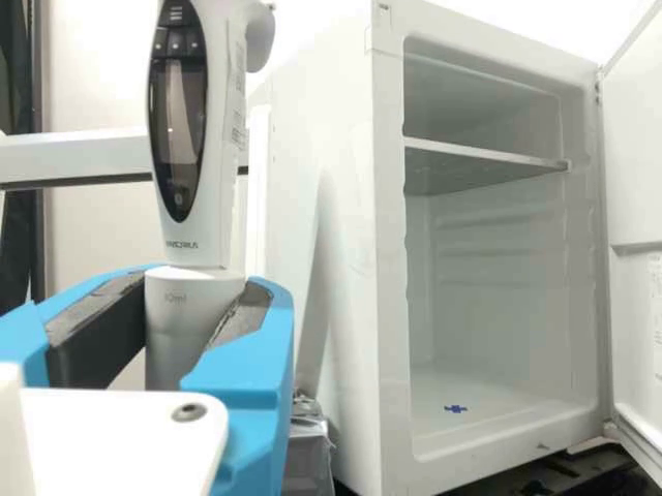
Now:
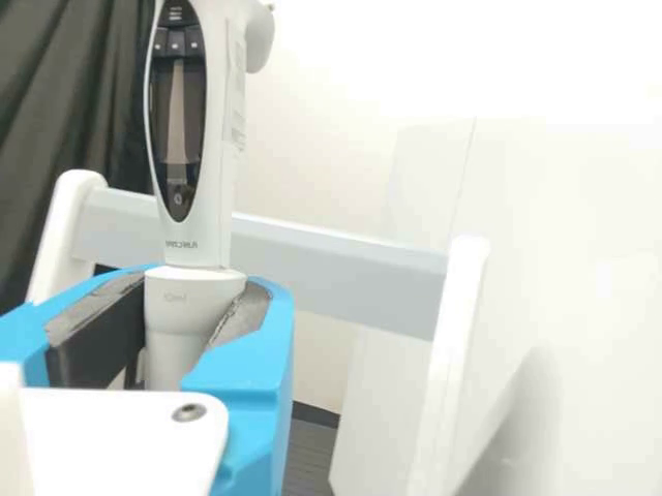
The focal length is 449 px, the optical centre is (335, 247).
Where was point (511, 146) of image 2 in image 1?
[291, 76]
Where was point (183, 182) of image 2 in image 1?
moved
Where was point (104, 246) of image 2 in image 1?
[13, 168]
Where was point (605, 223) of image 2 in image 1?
[331, 85]
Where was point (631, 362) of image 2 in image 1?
[352, 145]
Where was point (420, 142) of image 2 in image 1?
[252, 109]
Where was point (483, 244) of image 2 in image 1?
[267, 106]
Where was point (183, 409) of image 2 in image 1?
on the gripper
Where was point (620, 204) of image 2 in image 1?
[333, 71]
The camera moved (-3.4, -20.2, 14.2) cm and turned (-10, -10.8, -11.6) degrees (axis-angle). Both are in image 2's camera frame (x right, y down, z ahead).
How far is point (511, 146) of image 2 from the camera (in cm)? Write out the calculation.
In image 1: (291, 76)
Lens distortion: small
Without the rotation = (291, 76) rotated by (10, 10.8, 11.6) degrees = (423, -20)
Parallax in y = -20 - 146 = -166 px
Pixels from centre = -20 - 247 = -267 px
Depth = (focal length * move down - pixels from centre * move ahead) / parallax = (449 * (-20.2) - (-267) * 14.2) / (-166) = (-9069.8 - (-3791.4)) / (-166) = -5278.4 / (-166) = 31.8 cm
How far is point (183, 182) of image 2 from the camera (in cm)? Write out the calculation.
In image 1: it moved, so can't triangulate
Estimated depth: about 11.7 cm
